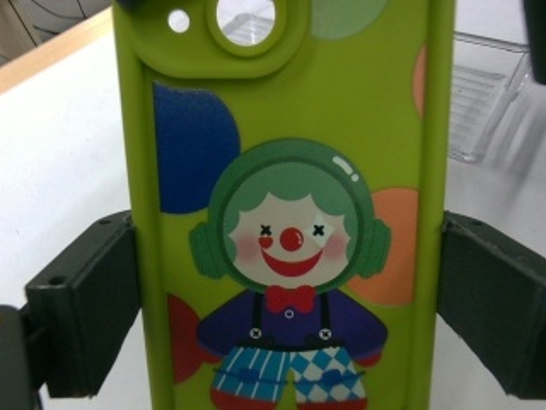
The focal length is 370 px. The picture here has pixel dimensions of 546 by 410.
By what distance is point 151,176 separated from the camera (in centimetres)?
8.6

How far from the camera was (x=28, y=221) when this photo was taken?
0.749 ft

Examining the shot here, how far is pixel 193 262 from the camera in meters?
0.09

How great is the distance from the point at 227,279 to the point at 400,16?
0.07 meters

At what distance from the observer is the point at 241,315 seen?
9.2 cm

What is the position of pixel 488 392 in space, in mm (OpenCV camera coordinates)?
(90, 78, 158)

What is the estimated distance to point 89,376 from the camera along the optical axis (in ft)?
0.21

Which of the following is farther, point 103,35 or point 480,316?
point 103,35

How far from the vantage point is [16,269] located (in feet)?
0.68

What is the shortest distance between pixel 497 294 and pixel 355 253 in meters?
0.03

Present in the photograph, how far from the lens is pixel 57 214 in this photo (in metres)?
0.23

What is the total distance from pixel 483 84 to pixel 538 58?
16.9cm

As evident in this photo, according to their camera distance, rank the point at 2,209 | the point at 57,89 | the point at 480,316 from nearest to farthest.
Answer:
the point at 480,316 → the point at 2,209 → the point at 57,89

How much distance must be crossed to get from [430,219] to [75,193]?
227 millimetres

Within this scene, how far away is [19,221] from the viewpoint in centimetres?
22.9

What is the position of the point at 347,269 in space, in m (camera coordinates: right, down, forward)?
(0.018, 0.016, 0.091)

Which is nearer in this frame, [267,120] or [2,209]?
[267,120]

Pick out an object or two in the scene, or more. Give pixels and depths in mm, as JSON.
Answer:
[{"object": "clown", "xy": [289, 248], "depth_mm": 90}]
